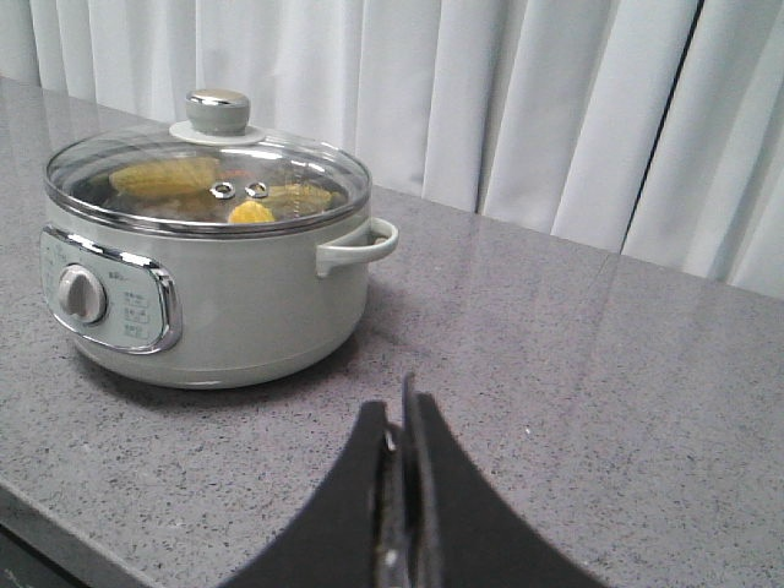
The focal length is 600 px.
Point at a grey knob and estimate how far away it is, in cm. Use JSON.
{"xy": [216, 110], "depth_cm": 44.1}
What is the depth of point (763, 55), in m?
0.634
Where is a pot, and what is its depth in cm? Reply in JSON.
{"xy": [211, 241], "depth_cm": 37.2}
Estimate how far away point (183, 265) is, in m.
0.375
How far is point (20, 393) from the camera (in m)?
0.426
